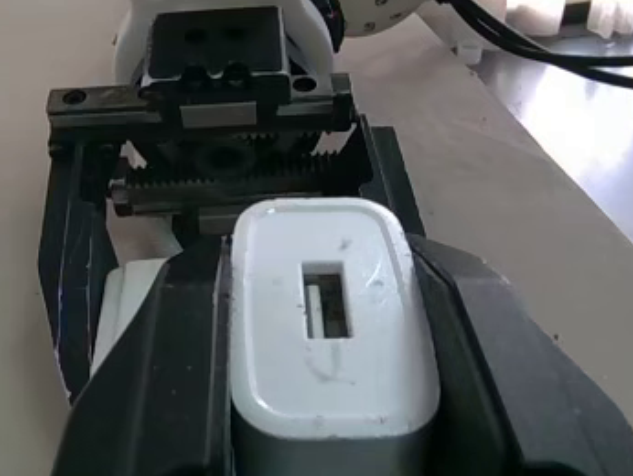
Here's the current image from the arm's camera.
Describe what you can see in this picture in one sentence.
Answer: A white charger with a rectangular USB-style port is held between dark gripper fingers, with another black mechanical gripper on a white robot arm behind it above a pale tabletop.
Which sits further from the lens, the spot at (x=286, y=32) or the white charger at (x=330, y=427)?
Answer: spot at (x=286, y=32)
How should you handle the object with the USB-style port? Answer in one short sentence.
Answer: Grip it firmly by its sides and keep the port clear.
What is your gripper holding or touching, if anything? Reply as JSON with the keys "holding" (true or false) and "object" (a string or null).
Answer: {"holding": true, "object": "white charger with a USB-style port"}
